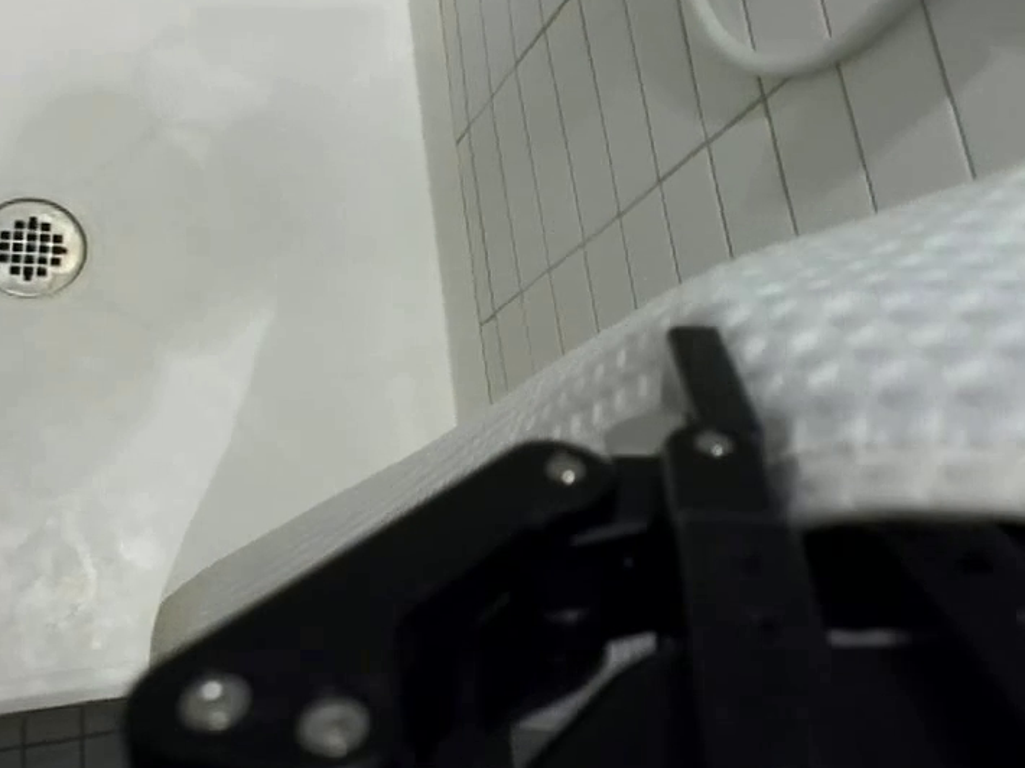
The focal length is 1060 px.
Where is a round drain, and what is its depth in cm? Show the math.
Location: (28, 246)
Edges: (29, 199), (29, 298)
Apparent span = 298 - 199 = 99 px
True span: about 11.9 cm
Depth = focal length * true span / apparent span = 1060 * 11.9 / 99 = 127.4 cm
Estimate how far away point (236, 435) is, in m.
1.227
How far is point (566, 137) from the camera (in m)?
1.106
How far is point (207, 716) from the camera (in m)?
0.084
